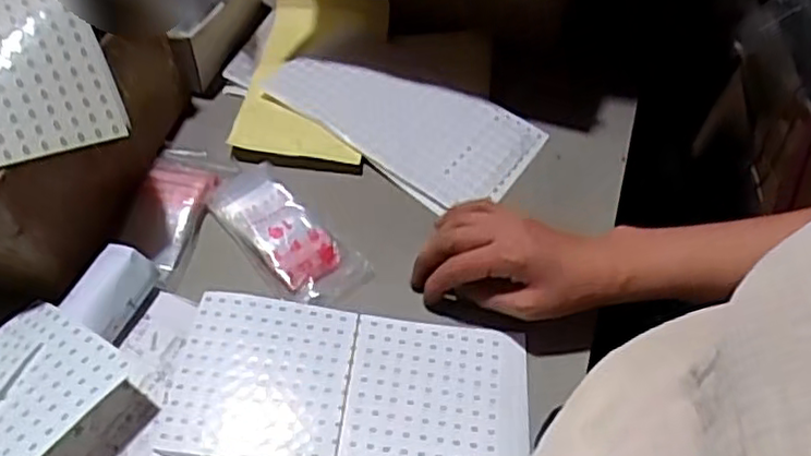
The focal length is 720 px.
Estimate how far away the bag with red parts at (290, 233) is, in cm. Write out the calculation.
Edges: (222, 182), (342, 296)
Actual size ≈ 14.0 cm
Apparent size = √((342 − 222)² + (296 − 182)²) = 166 px
Distance = focal length × actual size ÷ apparent size = 720 × 14.0 ÷ 166 = 60.7 cm
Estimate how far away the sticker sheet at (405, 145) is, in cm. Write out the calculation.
Edges: (287, 60), (499, 201)
Actual size ≈ 25.0 cm
Apparent size = √((499 − 287)² + (201 − 60)²) = 255 px
Distance = focal length × actual size ÷ apparent size = 720 × 25.0 ÷ 255 = 70.6 cm
